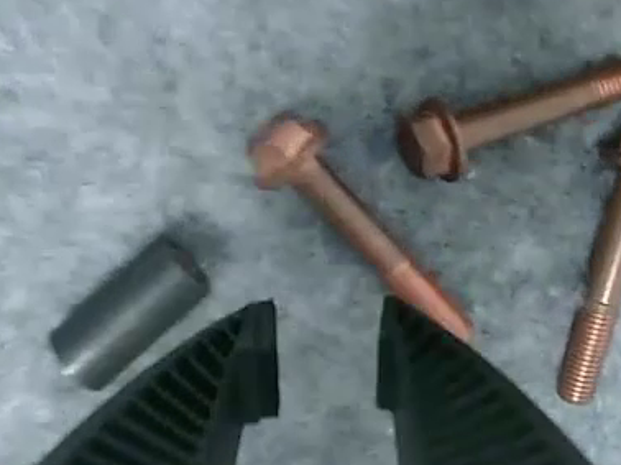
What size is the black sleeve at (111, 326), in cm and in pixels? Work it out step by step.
Actual size ≈ 3.7 cm
Edge pixels: (61, 370), (193, 256)
Size in pixels = √((193 - 61)² + (370 - 256)²) = 174 px
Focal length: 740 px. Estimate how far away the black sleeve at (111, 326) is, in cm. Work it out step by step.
Depth = focal length · actual size / size in pixels = 740 · 3.7 / 174 = 15.7 cm
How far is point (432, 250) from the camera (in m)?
0.189
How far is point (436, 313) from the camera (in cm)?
18.4
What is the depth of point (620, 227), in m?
0.187
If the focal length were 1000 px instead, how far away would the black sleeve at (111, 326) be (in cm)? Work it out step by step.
Depth = focal length · actual size / size in pixels = 1000 · 3.7 / 174 = 21.3 cm
